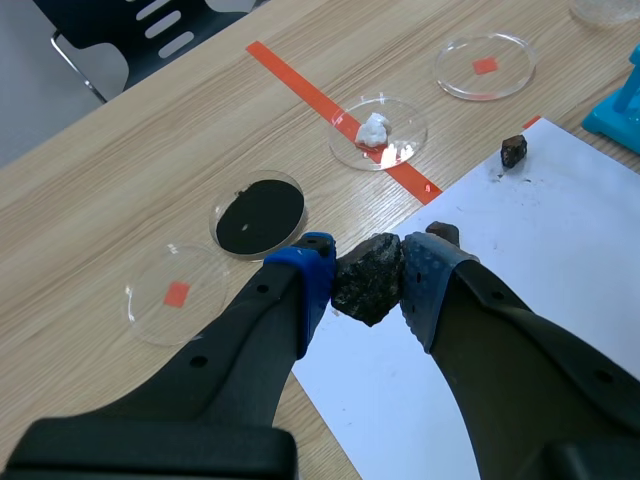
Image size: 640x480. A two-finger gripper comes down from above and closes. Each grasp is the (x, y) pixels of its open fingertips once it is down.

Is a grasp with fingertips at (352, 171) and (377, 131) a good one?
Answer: No

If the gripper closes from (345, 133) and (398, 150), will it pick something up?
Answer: Yes

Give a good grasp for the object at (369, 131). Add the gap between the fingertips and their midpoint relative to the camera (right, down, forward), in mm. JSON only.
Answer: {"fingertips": [[354, 127], [399, 141]], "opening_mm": 47, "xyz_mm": [48, -104, 360]}

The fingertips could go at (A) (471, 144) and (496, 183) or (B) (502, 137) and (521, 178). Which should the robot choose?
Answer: B

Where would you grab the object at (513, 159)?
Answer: [[485, 152], [537, 161]]

